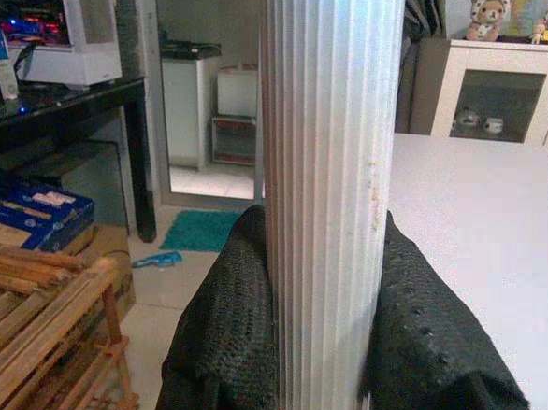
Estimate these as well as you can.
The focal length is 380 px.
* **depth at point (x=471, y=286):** 34.8 cm.
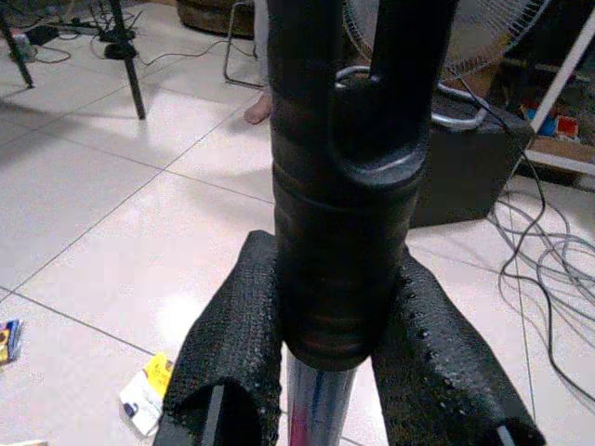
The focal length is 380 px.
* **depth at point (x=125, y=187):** 111.8 cm.
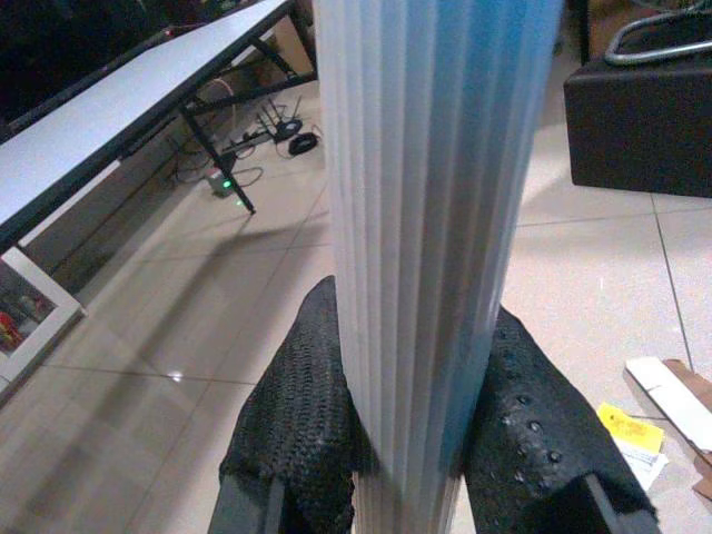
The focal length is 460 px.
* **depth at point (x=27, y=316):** 154.8 cm.
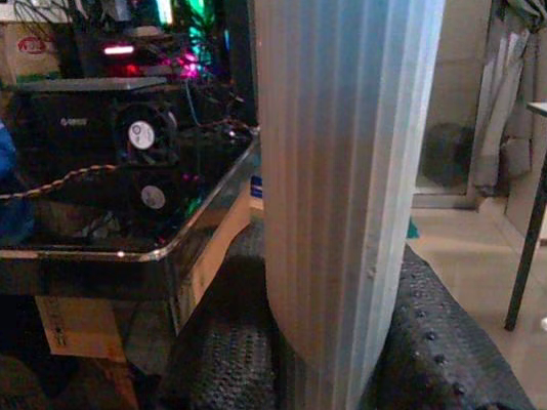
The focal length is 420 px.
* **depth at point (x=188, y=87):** 96.7 cm.
